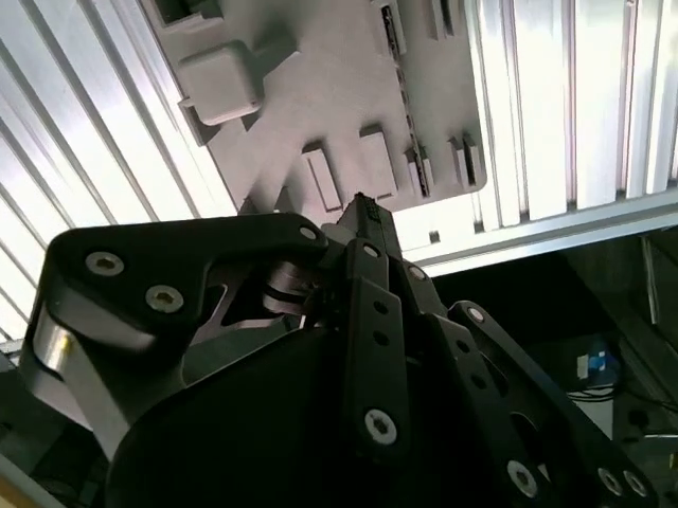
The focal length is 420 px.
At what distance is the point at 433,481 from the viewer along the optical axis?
68 mm

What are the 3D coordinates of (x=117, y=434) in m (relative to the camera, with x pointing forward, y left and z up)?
(0.068, 0.036, -0.030)

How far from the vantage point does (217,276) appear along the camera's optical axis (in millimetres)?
96

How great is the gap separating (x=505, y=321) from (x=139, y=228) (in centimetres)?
117.1

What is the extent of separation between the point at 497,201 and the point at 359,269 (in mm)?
286

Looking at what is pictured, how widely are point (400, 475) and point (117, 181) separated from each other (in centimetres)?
37.3

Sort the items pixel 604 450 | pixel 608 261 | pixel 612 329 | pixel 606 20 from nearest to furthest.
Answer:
pixel 604 450
pixel 606 20
pixel 612 329
pixel 608 261

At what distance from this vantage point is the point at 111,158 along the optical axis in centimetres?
35.2

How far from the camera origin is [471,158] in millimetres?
309

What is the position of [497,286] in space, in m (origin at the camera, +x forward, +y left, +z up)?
(1.256, -0.478, -0.107)

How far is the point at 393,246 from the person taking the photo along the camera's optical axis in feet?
0.467

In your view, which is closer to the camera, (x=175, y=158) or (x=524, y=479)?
(x=524, y=479)

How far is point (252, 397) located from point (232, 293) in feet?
0.132

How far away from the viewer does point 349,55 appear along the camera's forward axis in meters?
0.296

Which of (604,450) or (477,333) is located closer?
(604,450)

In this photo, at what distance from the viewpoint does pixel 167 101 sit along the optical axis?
1.066 feet

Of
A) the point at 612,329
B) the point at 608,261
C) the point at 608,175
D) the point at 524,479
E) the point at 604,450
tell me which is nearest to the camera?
the point at 524,479

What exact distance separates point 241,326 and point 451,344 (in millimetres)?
52

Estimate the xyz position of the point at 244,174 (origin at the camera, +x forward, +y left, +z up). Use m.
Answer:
(0.347, 0.077, 0.063)

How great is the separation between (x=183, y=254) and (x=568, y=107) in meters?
0.326

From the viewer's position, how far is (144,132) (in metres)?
0.339

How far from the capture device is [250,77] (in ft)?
0.581

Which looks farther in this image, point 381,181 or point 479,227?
point 479,227
